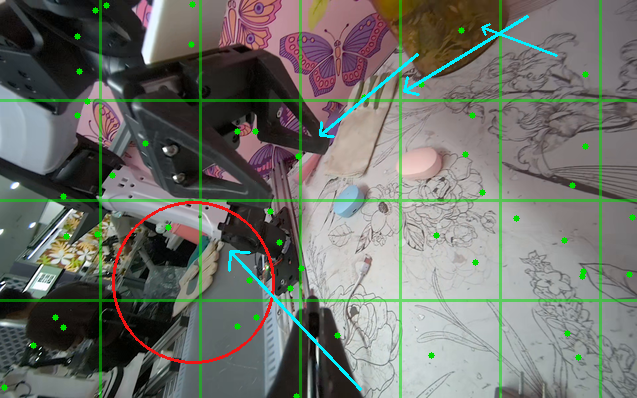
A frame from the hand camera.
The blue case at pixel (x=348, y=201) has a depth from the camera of 39.2 cm.
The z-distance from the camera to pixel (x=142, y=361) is 78.9 cm.
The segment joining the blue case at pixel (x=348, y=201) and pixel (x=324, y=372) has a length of 33.5 cm.
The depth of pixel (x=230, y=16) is 51.0 cm.
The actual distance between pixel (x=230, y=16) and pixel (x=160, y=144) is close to 53.3 cm.
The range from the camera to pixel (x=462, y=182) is 28.8 cm.
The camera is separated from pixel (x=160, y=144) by 12.4 cm.
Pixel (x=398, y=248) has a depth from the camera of 31.2 cm.
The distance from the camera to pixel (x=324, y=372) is 6.4 cm.
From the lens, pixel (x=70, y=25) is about 15.6 cm away.
